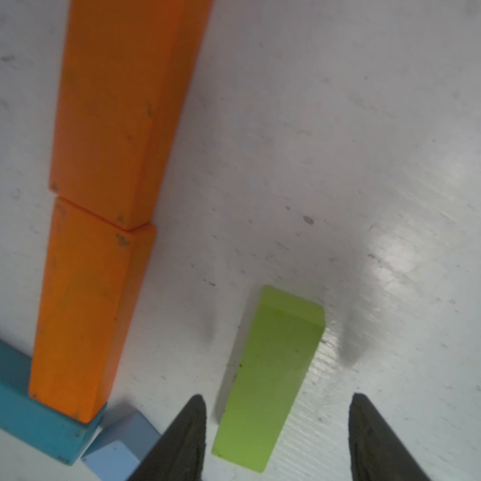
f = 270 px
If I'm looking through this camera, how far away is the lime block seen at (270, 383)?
95 millimeters
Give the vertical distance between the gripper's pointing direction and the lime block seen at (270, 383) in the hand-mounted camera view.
5 millimeters up
